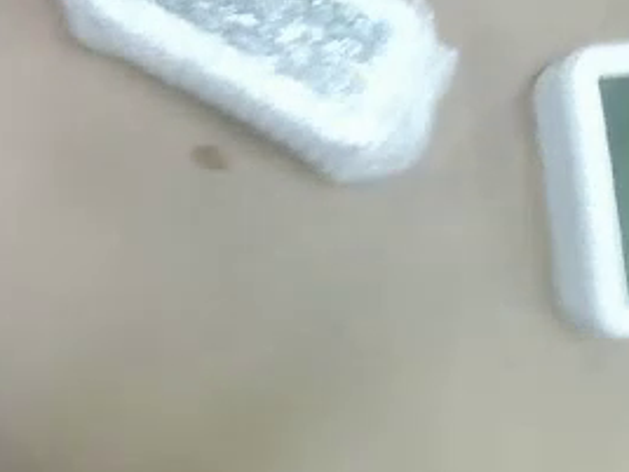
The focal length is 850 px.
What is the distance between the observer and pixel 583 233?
1.260 ft

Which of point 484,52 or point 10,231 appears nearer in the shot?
point 10,231

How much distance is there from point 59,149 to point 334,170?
0.13m

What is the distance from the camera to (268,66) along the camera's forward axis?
1.142ft

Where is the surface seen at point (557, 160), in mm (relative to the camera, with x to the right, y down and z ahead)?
(118, -38, 401)

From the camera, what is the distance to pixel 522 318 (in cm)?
42.0

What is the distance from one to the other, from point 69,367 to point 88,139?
10.5 centimetres

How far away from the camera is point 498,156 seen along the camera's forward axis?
1.371 feet

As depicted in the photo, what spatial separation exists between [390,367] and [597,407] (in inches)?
4.66

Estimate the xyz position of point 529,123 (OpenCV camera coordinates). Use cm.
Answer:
(10.9, -5.8, 42.1)

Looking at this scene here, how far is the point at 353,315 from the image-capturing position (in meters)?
0.41

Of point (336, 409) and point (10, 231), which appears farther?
point (336, 409)

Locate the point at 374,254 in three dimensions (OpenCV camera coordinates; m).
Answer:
(0.029, 0.009, 0.406)

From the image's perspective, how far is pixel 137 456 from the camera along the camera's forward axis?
1.265 feet

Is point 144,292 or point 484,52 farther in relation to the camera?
point 484,52

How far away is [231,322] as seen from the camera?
0.39 metres

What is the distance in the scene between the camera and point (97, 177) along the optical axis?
0.38 metres

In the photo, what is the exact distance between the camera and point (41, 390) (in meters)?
0.38

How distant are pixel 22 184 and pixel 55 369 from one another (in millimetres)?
87

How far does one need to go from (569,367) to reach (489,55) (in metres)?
0.17

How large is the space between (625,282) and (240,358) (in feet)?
0.61
